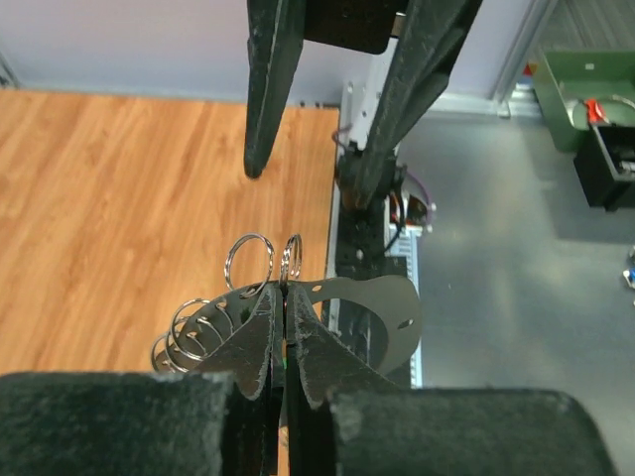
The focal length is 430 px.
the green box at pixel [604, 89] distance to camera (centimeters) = 84.9
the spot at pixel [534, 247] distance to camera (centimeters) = 65.7
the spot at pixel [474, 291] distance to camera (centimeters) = 61.4
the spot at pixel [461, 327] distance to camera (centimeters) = 58.3
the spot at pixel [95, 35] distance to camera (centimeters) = 79.1
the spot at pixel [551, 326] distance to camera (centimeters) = 58.8
